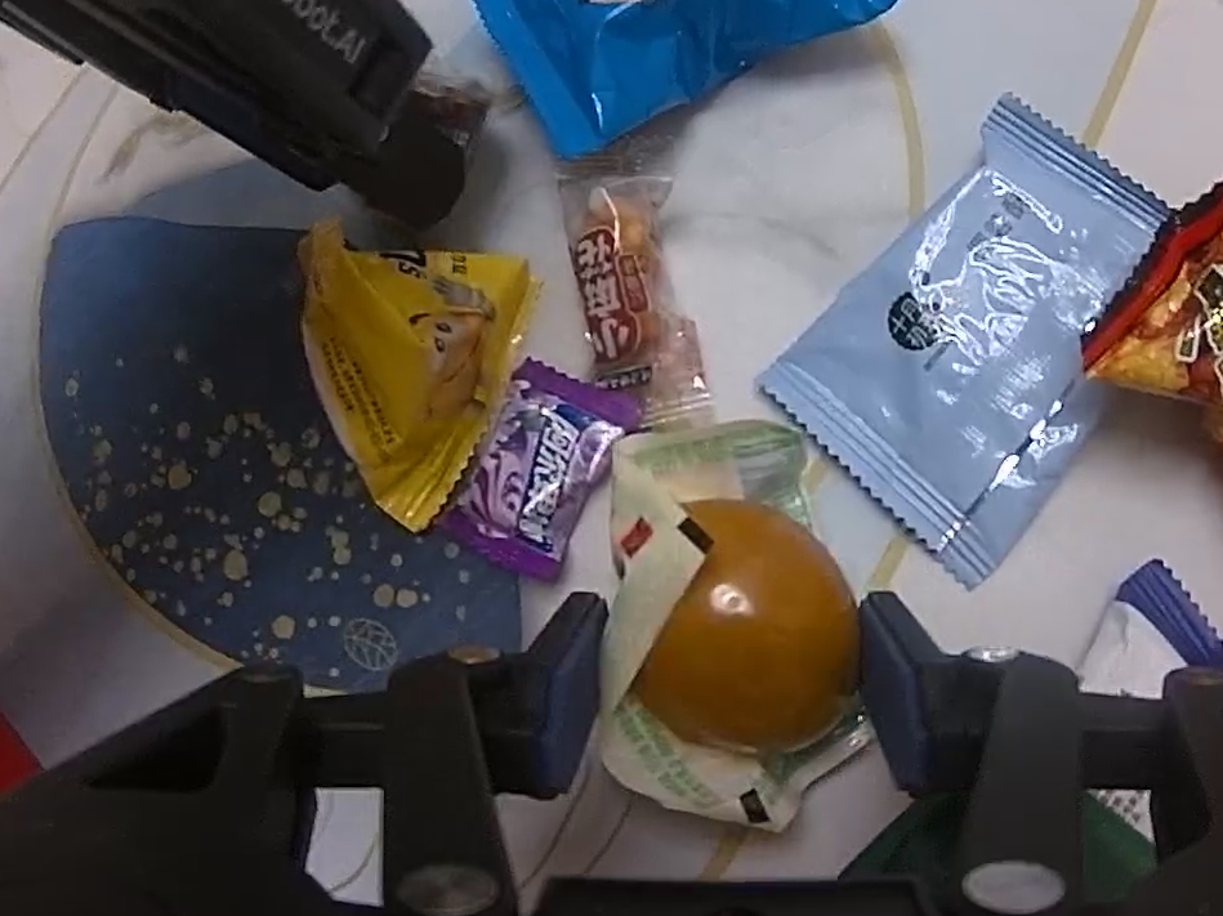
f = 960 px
Q1. Someone directly in front of the camera, looking back at it, wants to face the pale blue sachet seen at (969,339). Should they turn right or left?
A1. left

Q2. Which way, left or right, should the robot turn its wrist to bring the yellow candy bag seen at (413,345) to the middle of the picture?
A2. left

